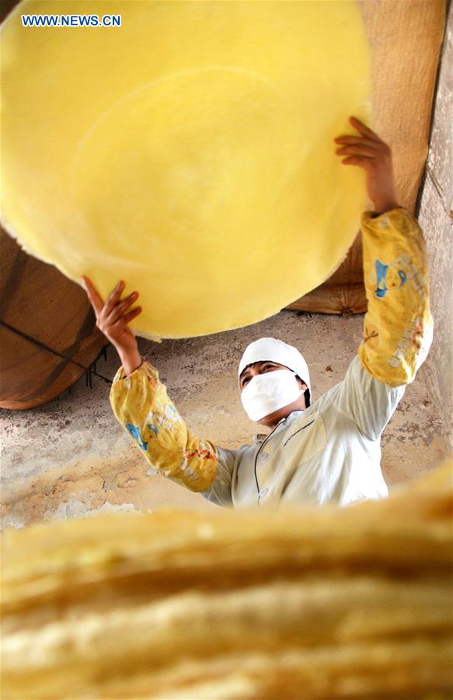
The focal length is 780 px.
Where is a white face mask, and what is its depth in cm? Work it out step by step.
Position in the image: (270, 393)
Edge pixels: (244, 407), (296, 379)
Size in the image = sqrt((296 - 244)^2 + (407 - 379)^2) = 59 px
Physical size: about 14.9 cm
Distance = focal length * physical size / size in the image = 780 * 14.9 / 59 = 197.0 cm
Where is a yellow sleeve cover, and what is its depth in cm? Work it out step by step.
Position in the image: (395, 298)
Edge pixels: (392, 209), (397, 385)
Size in the image = sqrt((397 - 392)^2 + (385 - 209)^2) = 176 px
Physical size: about 33.6 cm
Distance = focal length * physical size / size in the image = 780 * 33.6 / 176 = 148.9 cm
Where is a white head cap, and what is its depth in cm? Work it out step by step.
Position in the image: (276, 356)
Edge pixels: (245, 348), (308, 367)
Size in the image = sqrt((308 - 245)^2 + (367 - 348)^2) = 66 px
Physical size: about 17.3 cm
Distance = focal length * physical size / size in the image = 780 * 17.3 / 66 = 204.5 cm
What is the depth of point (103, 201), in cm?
160.2
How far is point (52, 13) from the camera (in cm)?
130.0
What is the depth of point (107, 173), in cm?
157.1
